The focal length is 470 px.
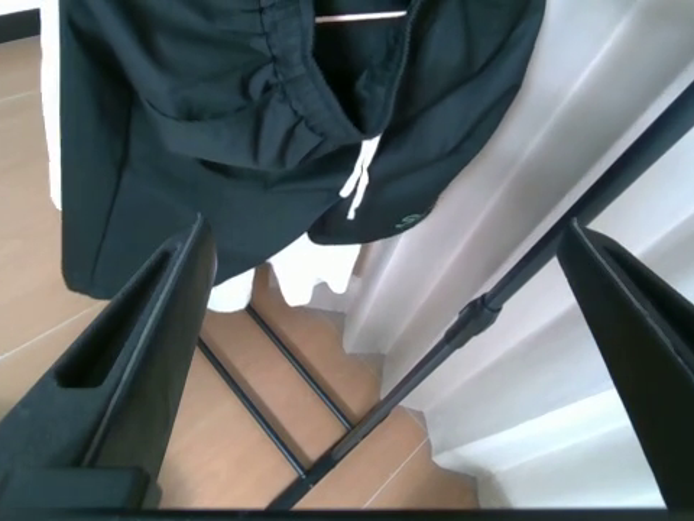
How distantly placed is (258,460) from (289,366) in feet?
0.81

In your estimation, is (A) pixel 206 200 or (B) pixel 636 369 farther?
(A) pixel 206 200

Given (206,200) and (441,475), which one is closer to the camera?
(206,200)

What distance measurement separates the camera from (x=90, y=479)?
7.3cm

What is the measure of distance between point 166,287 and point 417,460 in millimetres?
1222

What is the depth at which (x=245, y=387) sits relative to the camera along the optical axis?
119.4 centimetres

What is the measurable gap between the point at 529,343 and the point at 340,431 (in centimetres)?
57.0

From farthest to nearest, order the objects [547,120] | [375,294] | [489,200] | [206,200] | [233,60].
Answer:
[375,294], [489,200], [547,120], [206,200], [233,60]

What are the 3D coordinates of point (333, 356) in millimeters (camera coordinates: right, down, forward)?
(-38, 265, 1298)

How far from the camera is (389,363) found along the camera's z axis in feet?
4.01

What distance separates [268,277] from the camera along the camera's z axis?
54.56 inches

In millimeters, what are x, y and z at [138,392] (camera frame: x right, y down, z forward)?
(-42, 26, 94)

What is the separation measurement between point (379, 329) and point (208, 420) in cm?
46.9

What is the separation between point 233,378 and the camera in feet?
3.94

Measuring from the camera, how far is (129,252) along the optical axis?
20.51 inches

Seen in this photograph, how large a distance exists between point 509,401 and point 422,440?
1.343ft

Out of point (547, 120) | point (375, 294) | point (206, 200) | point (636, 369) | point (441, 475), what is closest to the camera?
point (636, 369)

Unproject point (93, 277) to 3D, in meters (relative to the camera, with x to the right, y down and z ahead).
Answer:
(-0.284, 0.018, 0.526)

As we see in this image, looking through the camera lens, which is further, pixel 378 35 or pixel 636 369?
pixel 378 35

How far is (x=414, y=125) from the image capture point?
55.5cm

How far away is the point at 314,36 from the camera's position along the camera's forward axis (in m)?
0.38

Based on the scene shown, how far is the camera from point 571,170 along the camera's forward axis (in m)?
0.57

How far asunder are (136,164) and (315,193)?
197mm
